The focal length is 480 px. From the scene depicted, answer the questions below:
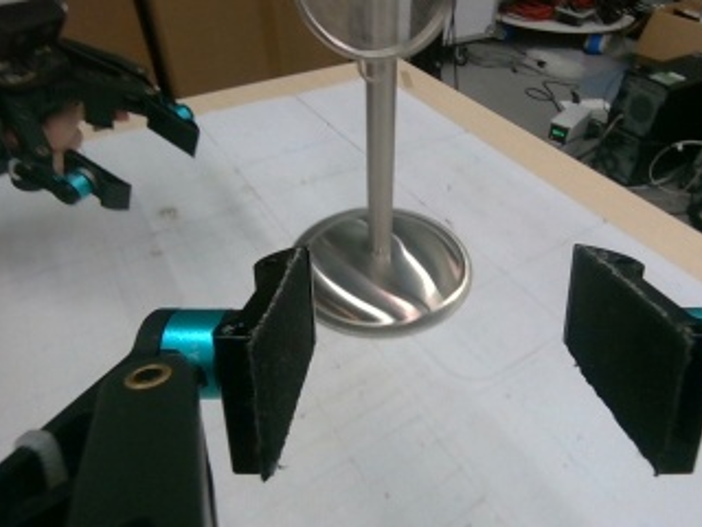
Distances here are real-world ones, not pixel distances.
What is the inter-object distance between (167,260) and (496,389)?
27.4cm

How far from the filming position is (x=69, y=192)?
290mm

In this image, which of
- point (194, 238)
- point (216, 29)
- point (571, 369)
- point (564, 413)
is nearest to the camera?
point (564, 413)

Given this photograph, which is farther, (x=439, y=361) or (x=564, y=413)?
(x=439, y=361)

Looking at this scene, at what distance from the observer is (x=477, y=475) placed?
258 millimetres

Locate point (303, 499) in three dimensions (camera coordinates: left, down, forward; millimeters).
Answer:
(24, 126, 255)

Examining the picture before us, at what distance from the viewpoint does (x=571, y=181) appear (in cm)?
48.7

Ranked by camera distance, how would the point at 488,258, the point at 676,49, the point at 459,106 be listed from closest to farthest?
the point at 488,258
the point at 459,106
the point at 676,49

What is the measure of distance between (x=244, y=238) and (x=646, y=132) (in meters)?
1.53

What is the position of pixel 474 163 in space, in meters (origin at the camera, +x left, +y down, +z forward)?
(-0.133, -0.107, 0.499)

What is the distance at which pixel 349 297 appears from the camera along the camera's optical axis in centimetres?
35.4

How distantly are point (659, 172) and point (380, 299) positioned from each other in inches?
65.55

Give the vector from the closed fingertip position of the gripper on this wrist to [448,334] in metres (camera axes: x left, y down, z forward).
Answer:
(-0.051, 0.042, 0.221)

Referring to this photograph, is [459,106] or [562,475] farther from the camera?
[459,106]

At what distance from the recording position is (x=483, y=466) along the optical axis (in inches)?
10.32

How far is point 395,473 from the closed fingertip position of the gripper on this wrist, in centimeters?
18.6

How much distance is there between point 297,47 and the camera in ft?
6.61

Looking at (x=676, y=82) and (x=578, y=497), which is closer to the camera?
(x=578, y=497)

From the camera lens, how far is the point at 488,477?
257mm

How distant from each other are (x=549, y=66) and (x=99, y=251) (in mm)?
2607

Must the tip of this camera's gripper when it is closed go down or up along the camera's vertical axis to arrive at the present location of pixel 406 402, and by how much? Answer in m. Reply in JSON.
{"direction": "down", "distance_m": 0.078}

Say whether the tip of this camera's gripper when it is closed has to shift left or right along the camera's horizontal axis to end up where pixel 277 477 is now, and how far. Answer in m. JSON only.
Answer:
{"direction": "left", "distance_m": 0.058}

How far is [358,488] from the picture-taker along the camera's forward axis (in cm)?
25.7

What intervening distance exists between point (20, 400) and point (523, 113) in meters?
2.13

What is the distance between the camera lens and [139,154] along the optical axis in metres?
0.52

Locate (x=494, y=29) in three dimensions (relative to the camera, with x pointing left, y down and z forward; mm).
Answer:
(-820, -1329, 2637)

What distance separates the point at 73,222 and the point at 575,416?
431 millimetres
